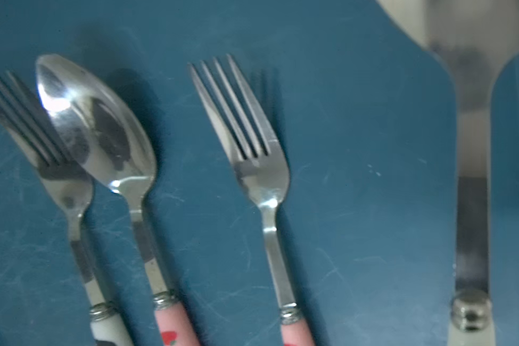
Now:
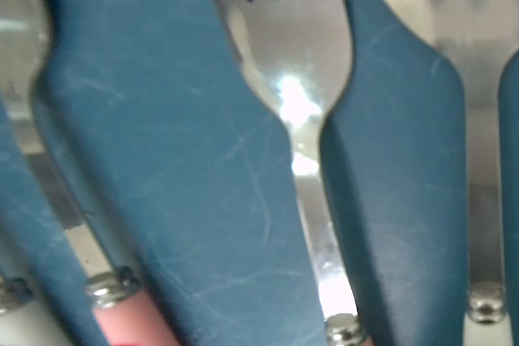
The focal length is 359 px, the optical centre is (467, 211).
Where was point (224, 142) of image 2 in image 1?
[230, 219]
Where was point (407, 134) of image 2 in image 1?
[316, 210]
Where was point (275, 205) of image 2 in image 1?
[253, 249]
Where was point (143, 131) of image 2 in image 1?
[191, 216]
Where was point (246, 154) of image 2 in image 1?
[240, 224]
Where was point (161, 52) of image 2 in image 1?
[203, 181]
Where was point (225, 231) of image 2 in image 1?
[227, 266]
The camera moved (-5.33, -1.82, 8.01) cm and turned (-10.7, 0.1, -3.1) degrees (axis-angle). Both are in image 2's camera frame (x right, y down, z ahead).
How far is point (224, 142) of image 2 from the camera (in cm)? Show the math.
Match in image 1: (230, 219)
Lens distortion: small
Corrected for the turn = (230, 219) rotated by (10.7, -0.1, 3.1) degrees = (227, 138)
Shift in y = 138 - 142 = -4 px, too small to triangulate
Estimated depth ≈ 7.8 cm
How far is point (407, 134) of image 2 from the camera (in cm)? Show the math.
Match in image 1: (316, 210)
Lens distortion: small
Corrected for the turn = (316, 210) rotated by (10.7, -0.1, 3.1) degrees = (314, 134)
Shift in x = 314 - 407 = -93 px
Pixels from centre = 314 - 467 = -153 px
Depth = (focal length · move right - pixels from centre · move ahead) / shift = (359 · (-5.33) - (-153) · 8.01) / (-93) = (-1913.47 - (-1225.53)) / (-93) = -687.94 / (-93) = 7.4 cm
